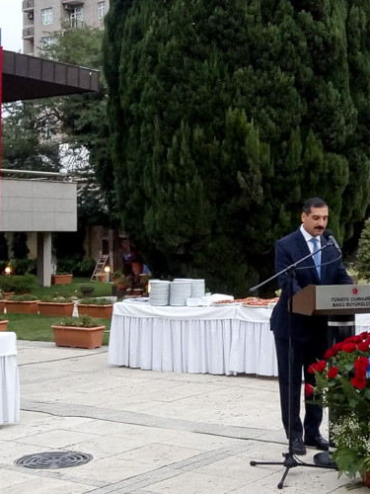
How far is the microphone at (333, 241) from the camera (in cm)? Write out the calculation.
Opposite edges: (326, 229), (340, 254)
Actual size parallel to the image plane ≈ 21.9 cm
Size in the image = sqrt((340 - 326)^2 + (254 - 229)^2) = 29 px
Focal length ≈ 800 px
Distance = focal length * actual size / size in the image = 800 * 21.9 / 29 = 604.1 cm
